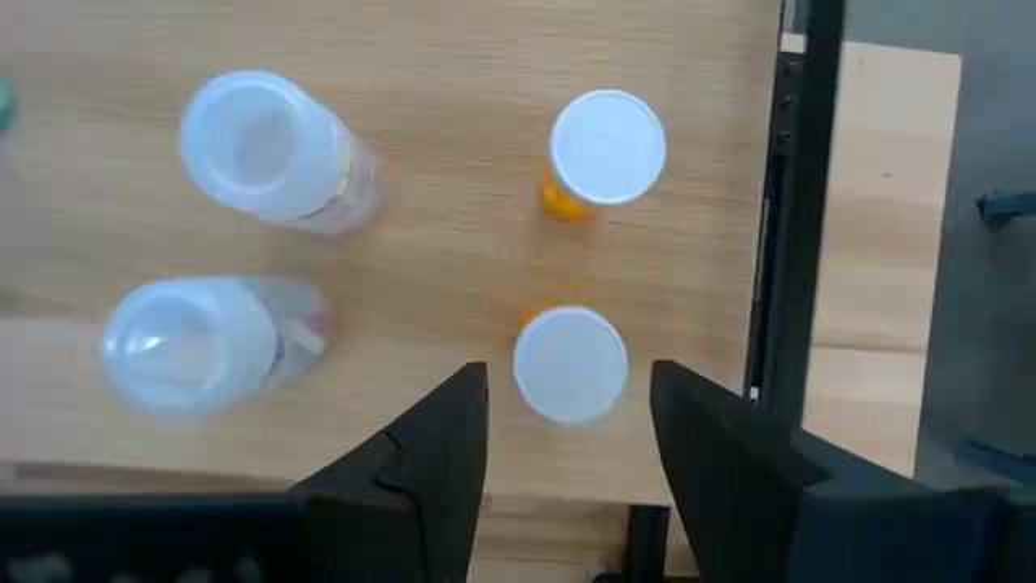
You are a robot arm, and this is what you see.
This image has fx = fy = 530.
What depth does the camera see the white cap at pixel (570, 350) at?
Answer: around 12.0 cm
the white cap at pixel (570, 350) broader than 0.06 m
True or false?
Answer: false
